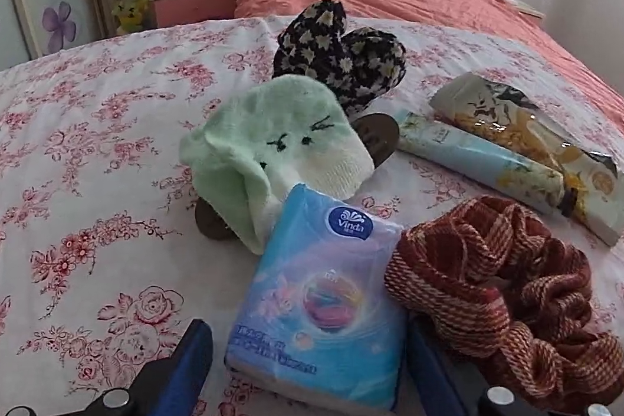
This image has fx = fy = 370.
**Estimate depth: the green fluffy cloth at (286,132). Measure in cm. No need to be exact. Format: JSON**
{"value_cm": 15}

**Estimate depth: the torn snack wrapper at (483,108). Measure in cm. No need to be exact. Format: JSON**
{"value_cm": 21}

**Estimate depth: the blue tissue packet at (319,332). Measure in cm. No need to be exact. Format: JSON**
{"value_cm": 10}

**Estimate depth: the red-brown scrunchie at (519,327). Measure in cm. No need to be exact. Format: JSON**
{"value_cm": 10}

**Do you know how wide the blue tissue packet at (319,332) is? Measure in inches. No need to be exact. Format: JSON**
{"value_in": 2}

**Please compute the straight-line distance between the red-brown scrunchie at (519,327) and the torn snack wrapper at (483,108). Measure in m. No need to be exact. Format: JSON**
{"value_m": 0.16}

